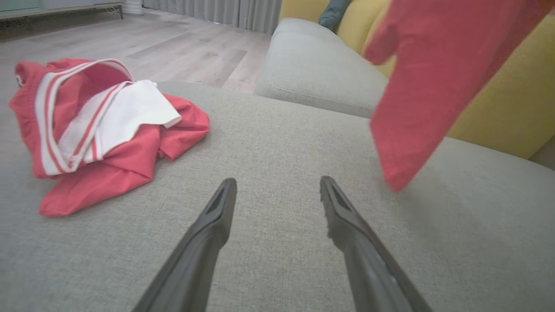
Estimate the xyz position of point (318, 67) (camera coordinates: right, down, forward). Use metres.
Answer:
(0.141, -0.336, 0.725)

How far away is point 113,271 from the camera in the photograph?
0.15m

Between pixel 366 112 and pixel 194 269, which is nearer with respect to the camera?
pixel 194 269

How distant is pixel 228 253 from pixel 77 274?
0.11m

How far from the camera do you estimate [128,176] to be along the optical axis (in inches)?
7.90

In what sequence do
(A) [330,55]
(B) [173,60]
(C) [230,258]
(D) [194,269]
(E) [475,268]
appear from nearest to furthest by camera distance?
(D) [194,269], (C) [230,258], (E) [475,268], (A) [330,55], (B) [173,60]

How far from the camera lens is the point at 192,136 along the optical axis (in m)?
0.25

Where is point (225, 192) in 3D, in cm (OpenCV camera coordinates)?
(-2.3, 1.2, 9.3)

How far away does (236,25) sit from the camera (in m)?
3.30

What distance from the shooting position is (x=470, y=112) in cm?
58.5

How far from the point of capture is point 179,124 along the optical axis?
0.839ft

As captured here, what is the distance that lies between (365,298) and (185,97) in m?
0.39

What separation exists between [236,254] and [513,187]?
1.484 ft

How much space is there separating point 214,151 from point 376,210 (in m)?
0.20

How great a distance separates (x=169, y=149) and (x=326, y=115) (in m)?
0.29

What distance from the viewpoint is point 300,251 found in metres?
0.18

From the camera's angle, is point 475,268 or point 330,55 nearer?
point 475,268

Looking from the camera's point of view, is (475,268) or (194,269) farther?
(475,268)

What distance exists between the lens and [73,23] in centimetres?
186.8

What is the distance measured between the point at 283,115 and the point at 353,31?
1.71 meters

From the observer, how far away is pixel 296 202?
222 mm

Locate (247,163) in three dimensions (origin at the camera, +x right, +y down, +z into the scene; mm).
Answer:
(-36, -2, 253)

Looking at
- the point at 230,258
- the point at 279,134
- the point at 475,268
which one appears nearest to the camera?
the point at 230,258
